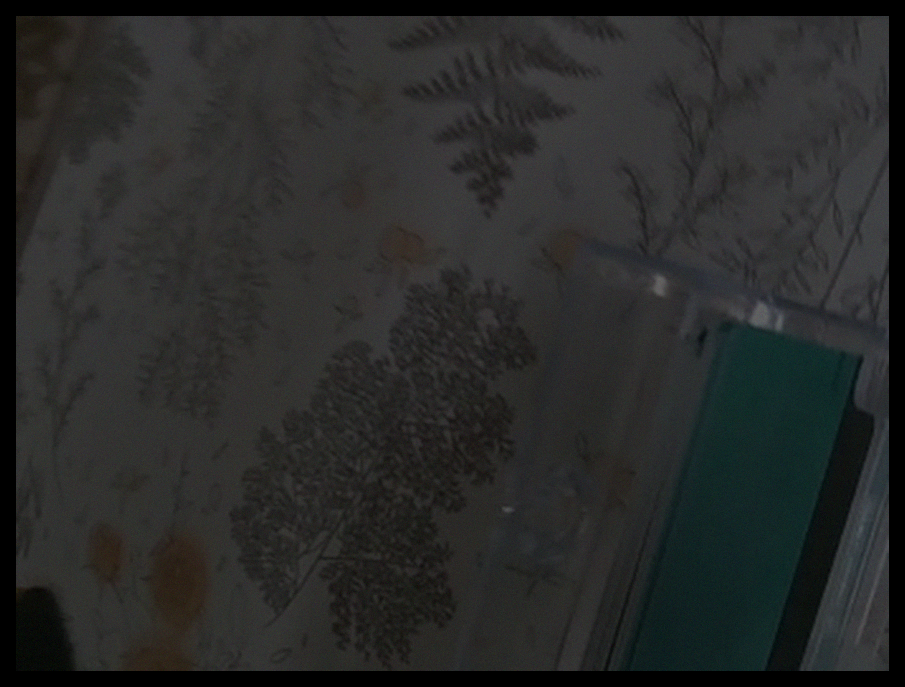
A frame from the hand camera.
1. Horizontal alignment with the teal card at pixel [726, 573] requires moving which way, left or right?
Right.
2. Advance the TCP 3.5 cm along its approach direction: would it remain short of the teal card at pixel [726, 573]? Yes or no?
Yes.
